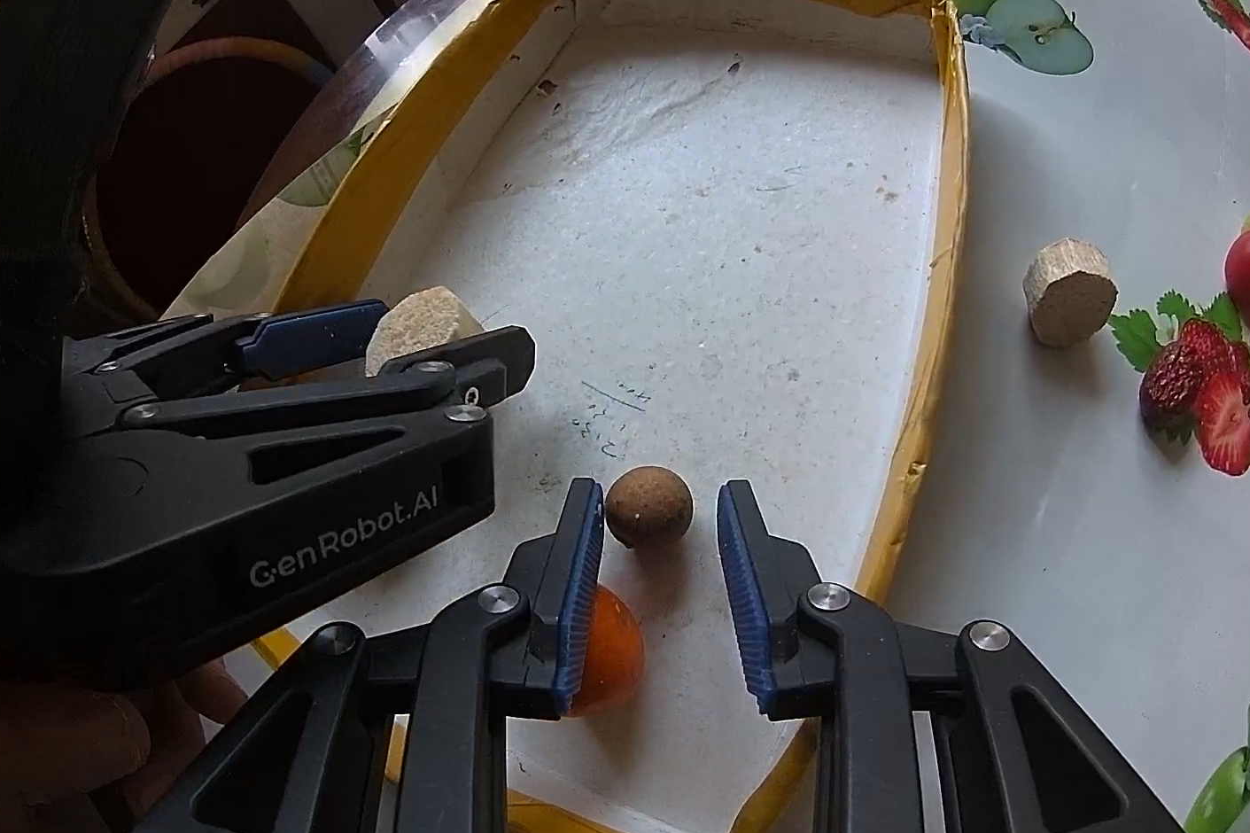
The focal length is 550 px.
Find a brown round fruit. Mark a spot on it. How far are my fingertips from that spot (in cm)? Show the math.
Where the fingertips would meet: at (658, 505), depth ≈ 12.9 cm
Brown round fruit: at (650, 502), depth ≈ 12.2 cm
Ahead = object depth − fingertip depth = 12.2 − 12.9 = -0.7 cm
Right of the fingertips ≈ -0.2 cm
Down from the fingertips ≈ -0.3 cm
Straight-line distance = √(ahead² + right² + down²) = √((-0.7)² + (-0.2)² + (-0.3)²) = 0.8 cm
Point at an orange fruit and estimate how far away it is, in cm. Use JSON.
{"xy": [611, 678], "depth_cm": 10.2}
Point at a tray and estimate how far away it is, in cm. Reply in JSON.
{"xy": [694, 167], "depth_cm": 19.1}
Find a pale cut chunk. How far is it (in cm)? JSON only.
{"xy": [429, 318], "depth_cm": 15.2}
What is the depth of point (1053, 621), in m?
0.10
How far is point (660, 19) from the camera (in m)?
0.22
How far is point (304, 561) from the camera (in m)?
0.06
